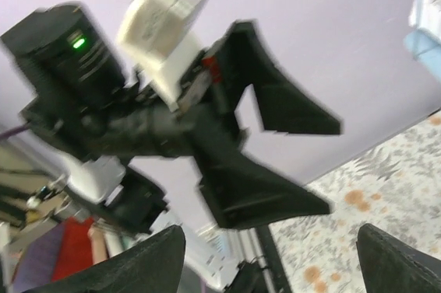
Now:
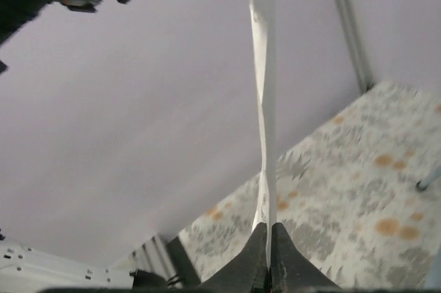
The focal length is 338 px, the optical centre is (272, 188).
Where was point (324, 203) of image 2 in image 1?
[405, 214]
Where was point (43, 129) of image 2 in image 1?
hidden
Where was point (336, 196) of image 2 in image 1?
[419, 209]
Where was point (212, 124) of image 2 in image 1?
hidden
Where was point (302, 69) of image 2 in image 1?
[408, 63]
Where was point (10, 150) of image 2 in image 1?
hidden
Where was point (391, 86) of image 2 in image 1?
out of view
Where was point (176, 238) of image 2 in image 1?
hidden
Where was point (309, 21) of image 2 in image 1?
hidden
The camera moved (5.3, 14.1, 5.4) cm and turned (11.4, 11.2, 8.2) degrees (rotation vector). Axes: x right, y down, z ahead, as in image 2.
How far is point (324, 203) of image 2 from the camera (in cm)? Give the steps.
Match in image 1: (405, 214)
Lens distortion: small
With the camera's turn undone = (405, 214) rotated by (-11.4, -11.2, -8.2) degrees = (343, 266)
Disparity in y = 266 − 203 = 63 px
Pixels from centre = 266 − 188 = 78 px
Depth = (focal length × move down − pixels from centre × move ahead) / disparity = (338 × 14.1 − 78 × 5.4) / 63 = (4765.8 − 421.2) / 63 = 4344.6 / 63 = 69.0 cm
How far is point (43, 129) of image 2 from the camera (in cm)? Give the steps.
Match in image 1: hidden, so can't triangulate
Depth by eye ≈ 64.9 cm
